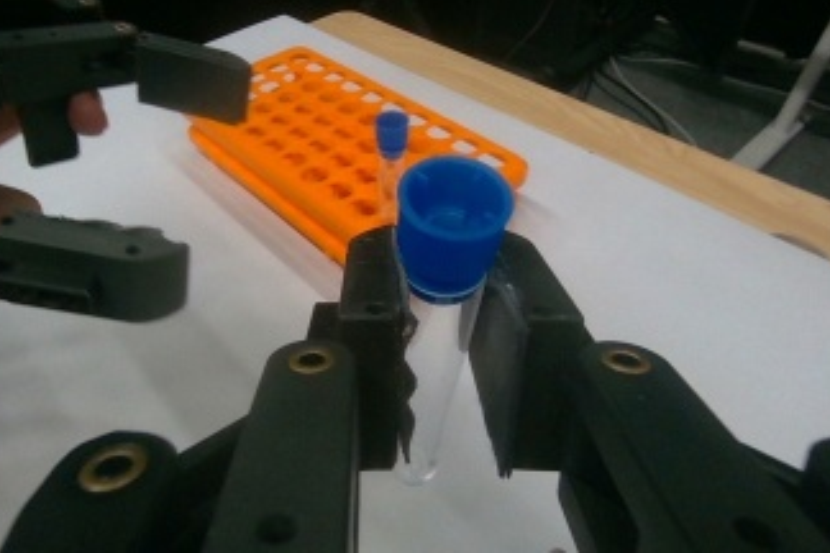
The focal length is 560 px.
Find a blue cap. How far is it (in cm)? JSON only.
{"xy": [454, 198], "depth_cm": 6.9}
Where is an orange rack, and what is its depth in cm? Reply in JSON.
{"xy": [295, 152], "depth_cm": 36.5}
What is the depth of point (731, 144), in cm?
151.3
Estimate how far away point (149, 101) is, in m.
0.203
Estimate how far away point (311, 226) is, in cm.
35.2
